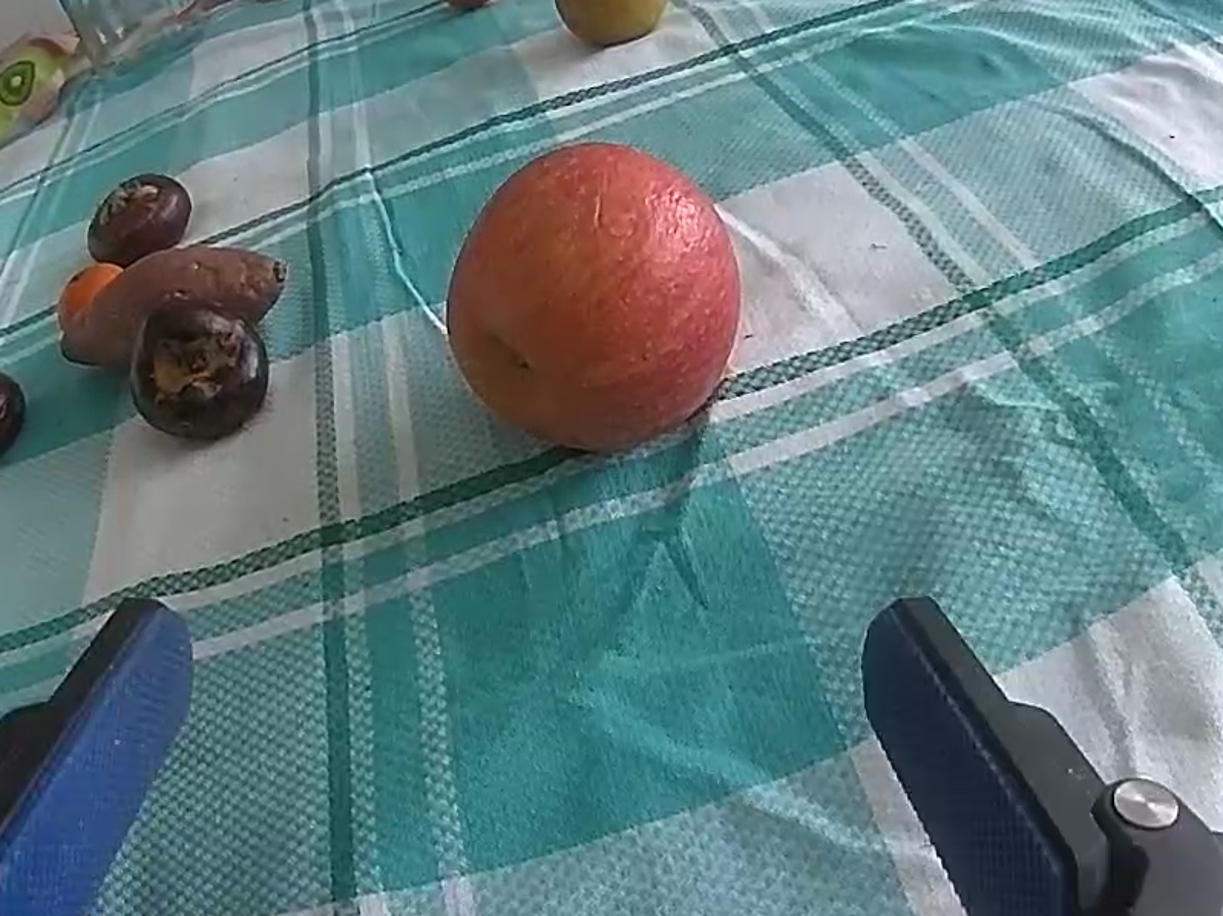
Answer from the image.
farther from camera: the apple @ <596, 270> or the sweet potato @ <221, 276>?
The sweet potato is farther.

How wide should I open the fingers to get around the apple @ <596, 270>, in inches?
2.5 inches or so.

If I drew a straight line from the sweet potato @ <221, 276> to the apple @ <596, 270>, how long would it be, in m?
Roughly 0.147 metres in a straight line.

